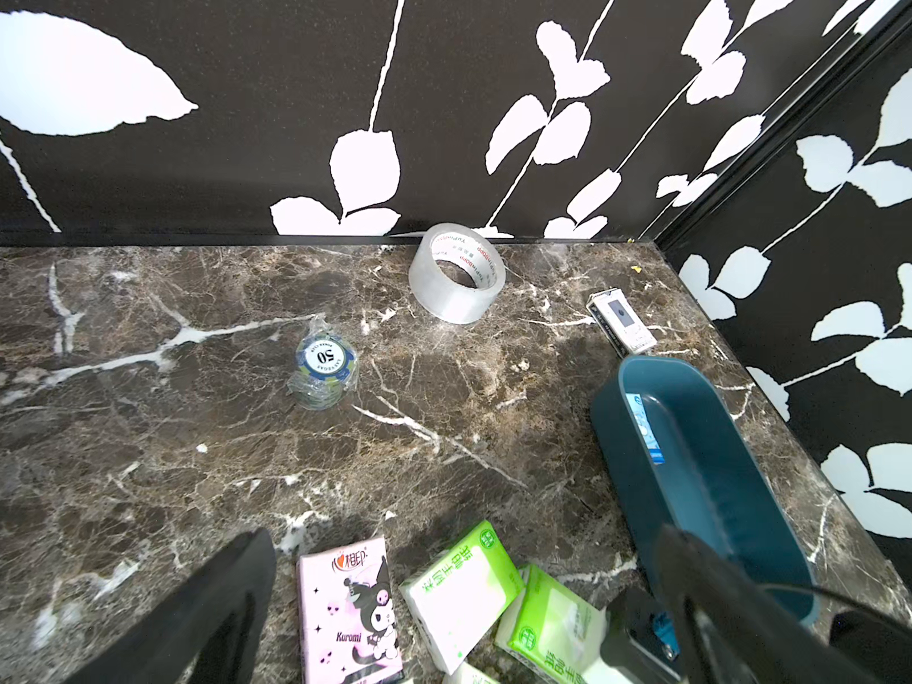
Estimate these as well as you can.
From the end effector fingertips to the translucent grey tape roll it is 313 mm.
